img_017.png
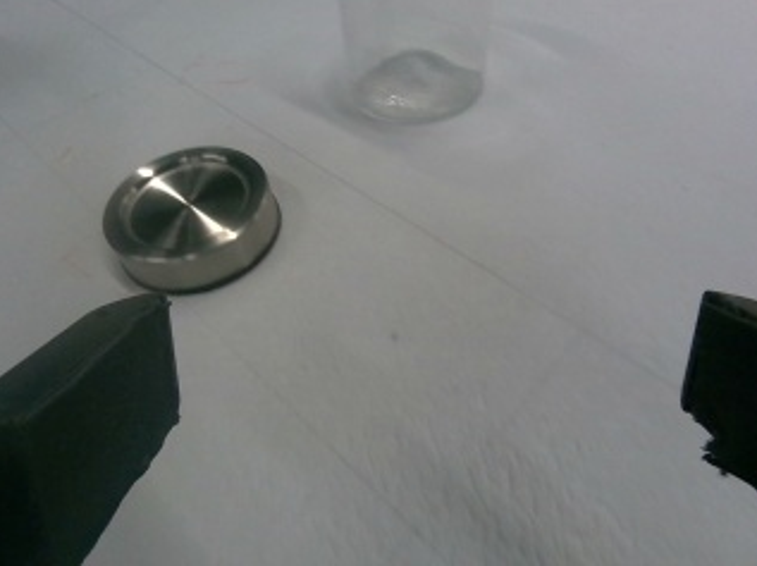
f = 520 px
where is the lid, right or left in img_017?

left

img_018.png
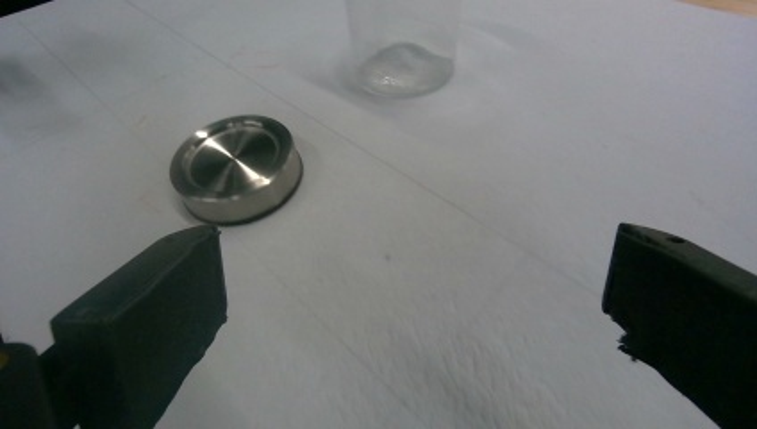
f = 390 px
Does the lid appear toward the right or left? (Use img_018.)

left

